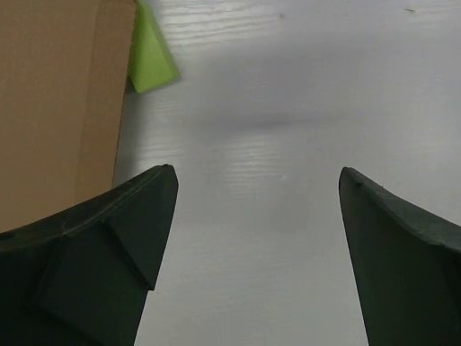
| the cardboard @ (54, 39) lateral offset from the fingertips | 12 centimetres left |
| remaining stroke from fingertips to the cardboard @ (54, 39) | 9 centimetres |
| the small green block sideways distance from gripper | 7 centimetres left |
